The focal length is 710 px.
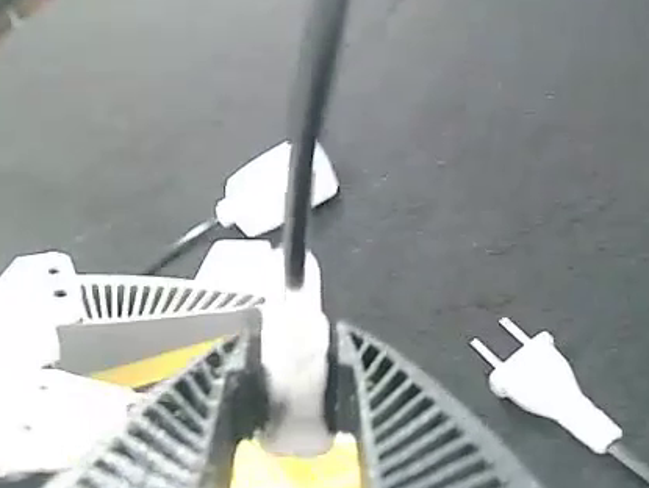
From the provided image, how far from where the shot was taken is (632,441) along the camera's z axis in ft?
0.670

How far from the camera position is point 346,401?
0.113 m

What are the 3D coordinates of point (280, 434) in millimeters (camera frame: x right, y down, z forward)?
(-7, 32, 119)

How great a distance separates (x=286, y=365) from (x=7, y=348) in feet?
0.225

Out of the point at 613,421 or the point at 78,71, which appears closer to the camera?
the point at 613,421

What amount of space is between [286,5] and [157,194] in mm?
168

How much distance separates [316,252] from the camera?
302 millimetres

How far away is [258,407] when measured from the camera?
0.384ft

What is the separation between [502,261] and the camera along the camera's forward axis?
0.861 feet

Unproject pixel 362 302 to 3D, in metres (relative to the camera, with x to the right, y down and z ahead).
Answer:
(0.014, 0.023, 0.274)

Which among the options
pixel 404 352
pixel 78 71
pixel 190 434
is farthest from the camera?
pixel 78 71

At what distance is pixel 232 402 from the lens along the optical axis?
0.107 meters

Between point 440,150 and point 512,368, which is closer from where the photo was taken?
point 512,368

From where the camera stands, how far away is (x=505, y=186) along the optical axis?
0.286m

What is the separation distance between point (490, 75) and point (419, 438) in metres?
0.271

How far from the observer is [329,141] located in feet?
1.145

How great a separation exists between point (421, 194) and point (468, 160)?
26mm
